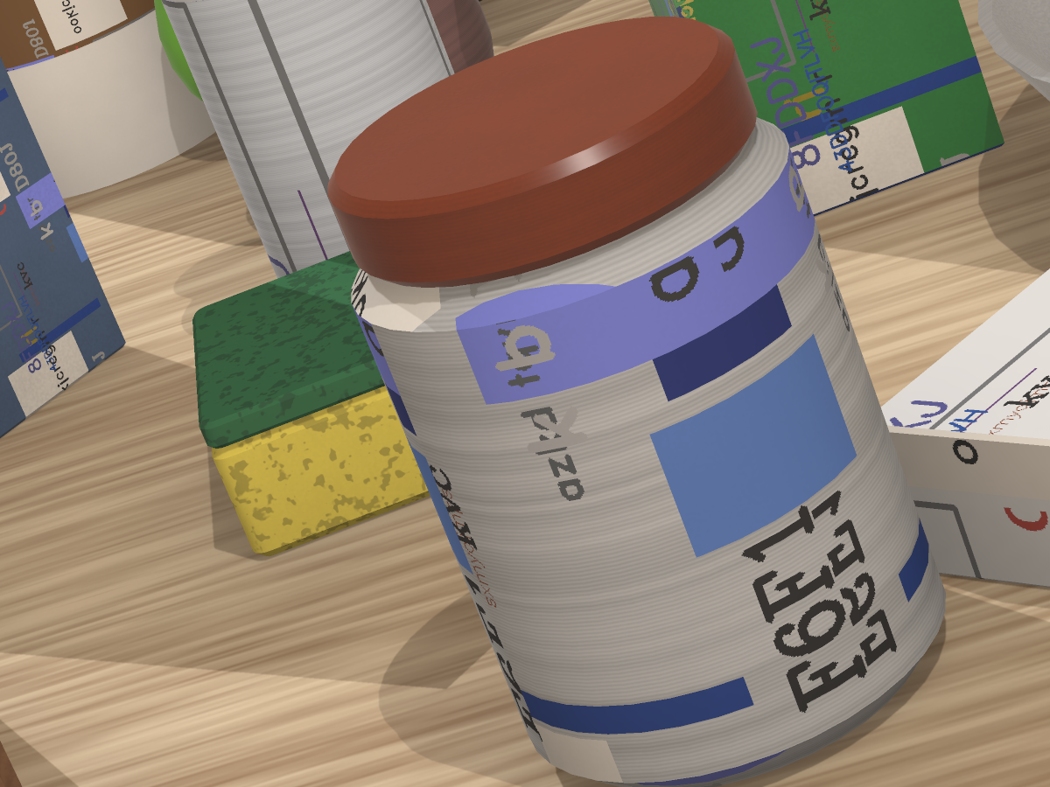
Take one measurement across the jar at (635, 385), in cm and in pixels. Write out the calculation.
Real span ≈ 12.5 cm
Opposite edges: (500, 54), (790, 762)
Span in the image = sqrt((790 - 500)^2 + (762 - 54)^2) = 765 px
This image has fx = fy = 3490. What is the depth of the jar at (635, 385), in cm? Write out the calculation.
Depth = focal length * real span / span in the image = 3490 * 12.5 / 765 = 57.0 cm
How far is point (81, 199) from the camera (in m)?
0.980
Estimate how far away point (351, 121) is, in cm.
75.5
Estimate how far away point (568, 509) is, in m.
0.536
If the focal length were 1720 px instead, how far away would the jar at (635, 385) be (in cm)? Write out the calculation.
Depth = focal length * real span / span in the image = 1720 * 12.5 / 765 = 28.1 cm
